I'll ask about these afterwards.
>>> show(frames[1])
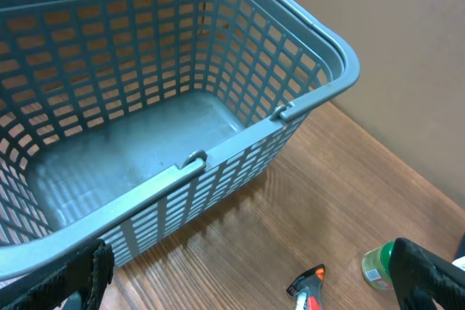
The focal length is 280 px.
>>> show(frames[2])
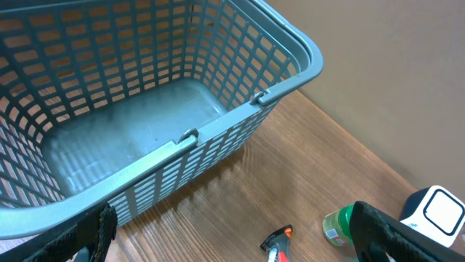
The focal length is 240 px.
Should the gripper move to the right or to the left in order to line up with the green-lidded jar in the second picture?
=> Right.
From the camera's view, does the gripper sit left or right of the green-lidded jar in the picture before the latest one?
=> Left.
